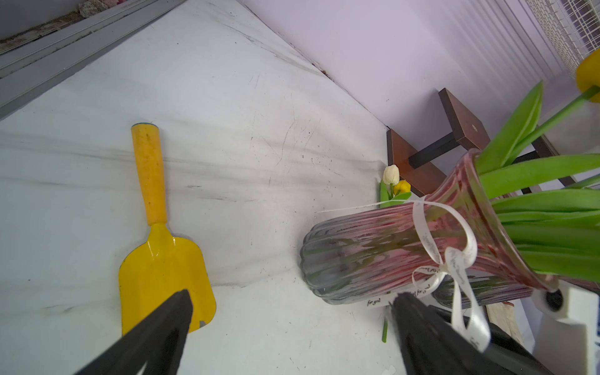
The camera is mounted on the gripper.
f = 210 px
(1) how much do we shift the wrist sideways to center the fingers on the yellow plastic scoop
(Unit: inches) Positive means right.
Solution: -4.9
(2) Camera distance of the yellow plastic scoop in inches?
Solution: 7.9
